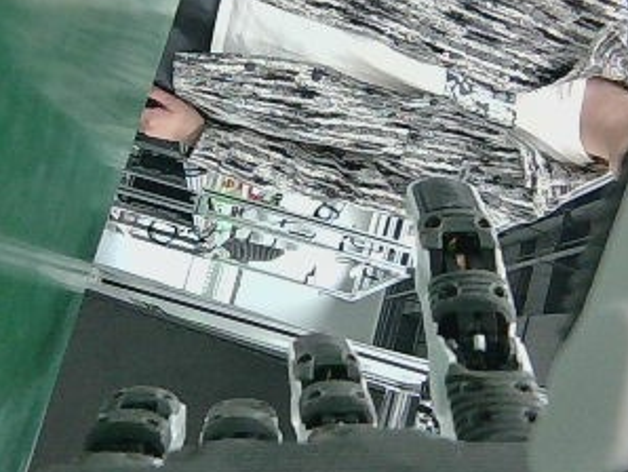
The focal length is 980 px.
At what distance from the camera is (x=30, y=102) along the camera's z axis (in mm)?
134

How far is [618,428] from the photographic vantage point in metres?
0.069

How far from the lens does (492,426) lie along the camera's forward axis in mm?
167

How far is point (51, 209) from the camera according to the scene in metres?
0.173

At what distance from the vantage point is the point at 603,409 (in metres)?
0.070

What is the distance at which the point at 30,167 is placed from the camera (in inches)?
5.72

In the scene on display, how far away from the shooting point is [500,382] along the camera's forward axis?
18.0 centimetres
